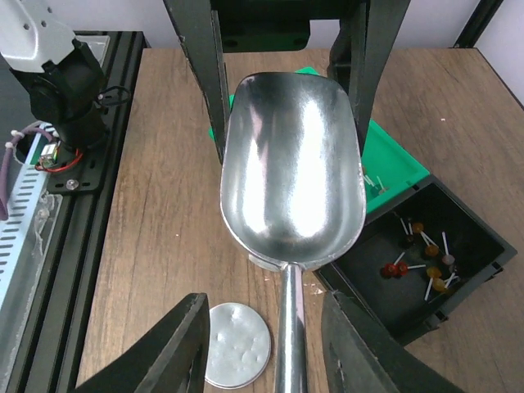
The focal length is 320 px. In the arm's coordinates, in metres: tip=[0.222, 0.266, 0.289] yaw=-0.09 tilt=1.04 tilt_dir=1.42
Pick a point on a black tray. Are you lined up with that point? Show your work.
Black tray: pixel (394, 300)
Where the gripper would land if lowered vertically: (240, 383)
Error right in the image ≈ 0.179 m
Error up in the image ≈ 0.086 m
Image right, in the arm's axes = (cos(yaw), sin(yaw)) = (cos(-0.09), sin(-0.09)) = (0.996, -0.090)
Image up, in the arm's axes = (-sin(yaw), cos(yaw)) = (0.090, 0.996)
Move = error right · image right + error up · image up = 0.179 · (0.996, -0.090) + 0.086 · (0.090, 0.996) = (0.186, 0.070) m
Goal = tip + move = (0.222, 0.266) + (0.186, 0.070) = (0.408, 0.336) m
Distance to move = √(0.186² + 0.070²) = 0.199 m
Lined up (within 0.02 m)? 0.199 ≥ 0.02, so no
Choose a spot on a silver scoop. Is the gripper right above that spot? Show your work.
Silver scoop: pixel (293, 194)
Where the gripper would land if lowered vertically: (240, 383)
Error right in the image ≈ 0.013 m
Error up in the image ≈ 0.050 m
Image right, in the arm's axes = (cos(yaw), sin(yaw)) = (cos(-0.09), sin(-0.09)) = (0.996, -0.090)
Image up, in the arm's axes = (-sin(yaw), cos(yaw)) = (0.090, 0.996)
Move = error right · image right + error up · image up = 0.013 · (0.996, -0.090) + 0.050 · (0.090, 0.996) = (0.017, 0.049) m
Goal = tip + move = (0.222, 0.266) + (0.017, 0.049) = (0.239, 0.315) m
Distance to move = √(0.017² + 0.049²) = 0.052 m
Lined up (within 0.02 m)? 0.052 ≥ 0.02, so no
